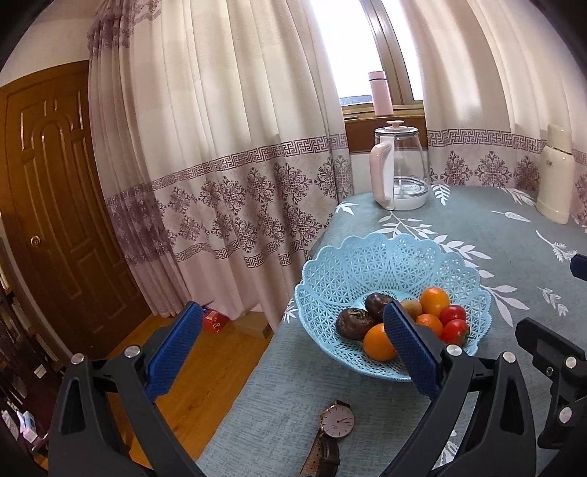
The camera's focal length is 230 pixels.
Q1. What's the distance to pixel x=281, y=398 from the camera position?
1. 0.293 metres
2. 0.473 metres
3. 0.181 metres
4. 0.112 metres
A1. 3. 0.181 metres

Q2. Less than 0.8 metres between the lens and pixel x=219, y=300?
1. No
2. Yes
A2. 1. No

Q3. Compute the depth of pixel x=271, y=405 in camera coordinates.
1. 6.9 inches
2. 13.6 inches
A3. 1. 6.9 inches

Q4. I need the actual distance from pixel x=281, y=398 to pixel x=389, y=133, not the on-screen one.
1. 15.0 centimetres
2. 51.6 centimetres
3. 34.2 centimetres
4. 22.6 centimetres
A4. 2. 51.6 centimetres

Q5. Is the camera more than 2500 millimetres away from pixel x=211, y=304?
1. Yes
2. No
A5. 2. No

